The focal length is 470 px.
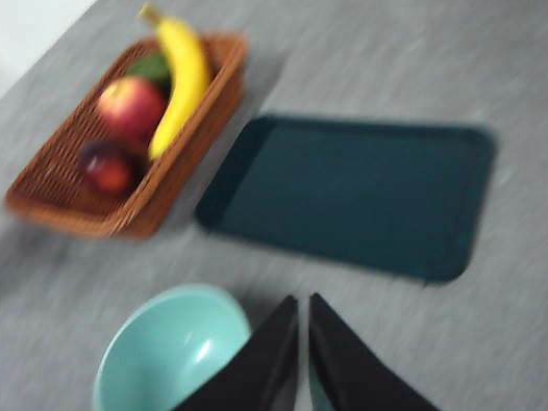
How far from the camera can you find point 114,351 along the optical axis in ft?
1.16

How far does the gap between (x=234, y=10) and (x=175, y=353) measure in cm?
53.2

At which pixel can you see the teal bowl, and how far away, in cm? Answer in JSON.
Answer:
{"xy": [169, 358], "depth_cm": 38.3}

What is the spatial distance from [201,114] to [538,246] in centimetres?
33.3

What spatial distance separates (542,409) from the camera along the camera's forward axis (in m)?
0.28

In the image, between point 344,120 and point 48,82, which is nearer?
point 344,120

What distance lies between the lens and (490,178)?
15.24 inches

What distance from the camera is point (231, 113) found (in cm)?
56.3

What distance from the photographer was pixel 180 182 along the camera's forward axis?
0.51m

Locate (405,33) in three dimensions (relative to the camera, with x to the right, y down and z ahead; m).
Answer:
(0.153, -0.200, 0.536)

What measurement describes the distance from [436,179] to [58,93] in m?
0.62

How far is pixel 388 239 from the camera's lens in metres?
0.39

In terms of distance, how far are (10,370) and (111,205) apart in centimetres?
18.7

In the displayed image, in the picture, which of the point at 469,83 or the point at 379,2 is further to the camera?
the point at 379,2

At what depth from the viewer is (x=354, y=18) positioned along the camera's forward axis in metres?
0.59

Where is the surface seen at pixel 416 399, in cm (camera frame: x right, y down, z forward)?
(2.3, 3.1, 7.5)

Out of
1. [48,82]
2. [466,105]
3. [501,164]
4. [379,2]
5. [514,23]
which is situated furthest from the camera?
[48,82]

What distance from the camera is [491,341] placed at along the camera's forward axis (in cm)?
31.5
